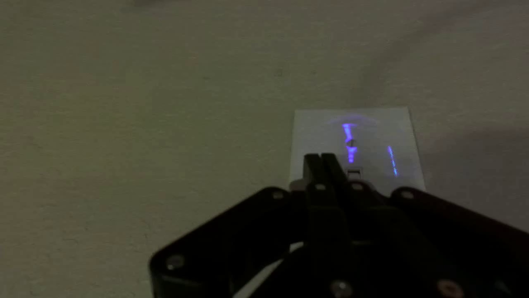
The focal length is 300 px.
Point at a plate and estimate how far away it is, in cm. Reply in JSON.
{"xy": [380, 132], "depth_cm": 21.0}
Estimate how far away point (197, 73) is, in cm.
27.6
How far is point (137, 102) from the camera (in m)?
0.269
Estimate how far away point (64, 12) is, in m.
0.377
